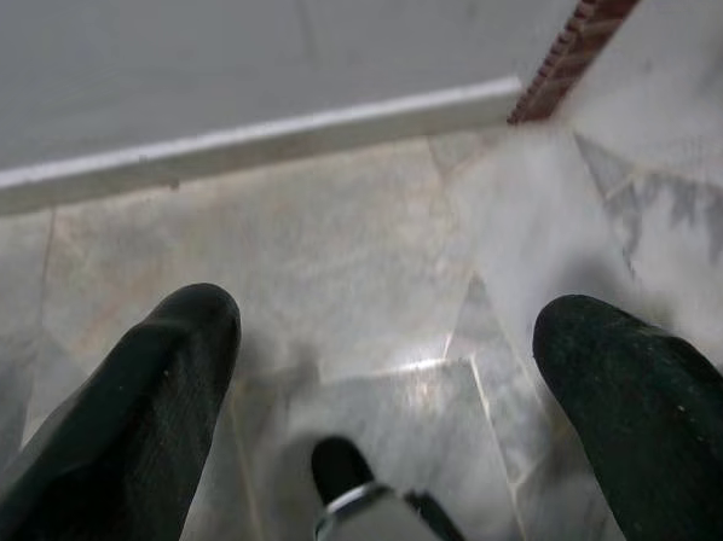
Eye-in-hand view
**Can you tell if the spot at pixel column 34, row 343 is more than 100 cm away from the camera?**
no

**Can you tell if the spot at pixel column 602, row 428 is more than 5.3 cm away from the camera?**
yes

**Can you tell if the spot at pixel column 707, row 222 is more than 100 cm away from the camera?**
no

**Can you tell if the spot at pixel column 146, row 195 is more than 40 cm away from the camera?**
yes

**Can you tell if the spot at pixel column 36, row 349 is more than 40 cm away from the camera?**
yes

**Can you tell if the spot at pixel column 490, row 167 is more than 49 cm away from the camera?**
yes

